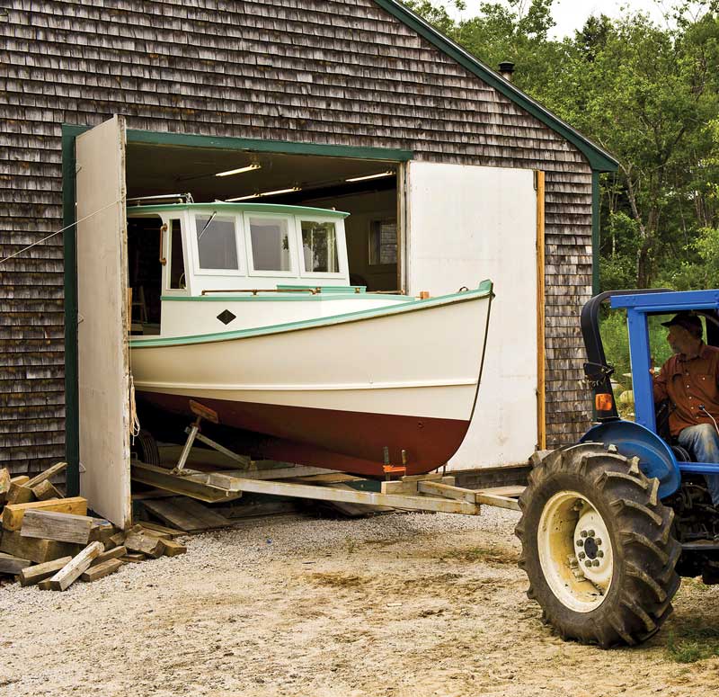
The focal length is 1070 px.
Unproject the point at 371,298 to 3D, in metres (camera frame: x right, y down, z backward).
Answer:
(0.11, -0.47, -9.91)

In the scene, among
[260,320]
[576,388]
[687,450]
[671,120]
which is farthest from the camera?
[671,120]

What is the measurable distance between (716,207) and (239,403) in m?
27.0

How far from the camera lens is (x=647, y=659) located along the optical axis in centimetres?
568

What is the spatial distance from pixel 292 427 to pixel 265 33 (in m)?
4.27

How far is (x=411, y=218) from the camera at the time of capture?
38.6 ft

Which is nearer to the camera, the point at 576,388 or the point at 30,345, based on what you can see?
the point at 30,345

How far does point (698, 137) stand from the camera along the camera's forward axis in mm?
32062

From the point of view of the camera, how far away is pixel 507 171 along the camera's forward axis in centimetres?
1248

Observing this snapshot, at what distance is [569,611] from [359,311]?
352 cm

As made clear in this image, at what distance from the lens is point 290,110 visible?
37.0ft

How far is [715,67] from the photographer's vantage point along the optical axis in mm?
34312

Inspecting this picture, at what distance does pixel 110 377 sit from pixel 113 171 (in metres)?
1.80

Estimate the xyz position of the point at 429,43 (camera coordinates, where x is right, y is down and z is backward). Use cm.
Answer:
(79, -346, -1214)

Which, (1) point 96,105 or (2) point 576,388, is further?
(2) point 576,388

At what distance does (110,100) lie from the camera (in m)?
10.3

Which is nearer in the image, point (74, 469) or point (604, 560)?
point (604, 560)

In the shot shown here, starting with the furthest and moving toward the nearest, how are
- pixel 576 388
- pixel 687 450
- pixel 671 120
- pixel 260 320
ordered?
pixel 671 120, pixel 576 388, pixel 260 320, pixel 687 450

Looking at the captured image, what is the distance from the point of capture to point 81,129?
33.1ft

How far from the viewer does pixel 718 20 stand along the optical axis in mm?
34375

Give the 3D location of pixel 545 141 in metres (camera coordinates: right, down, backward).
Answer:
(2.25, -2.50, -12.90)

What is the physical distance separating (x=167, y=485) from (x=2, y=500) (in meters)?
1.56

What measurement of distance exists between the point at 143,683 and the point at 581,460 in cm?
270
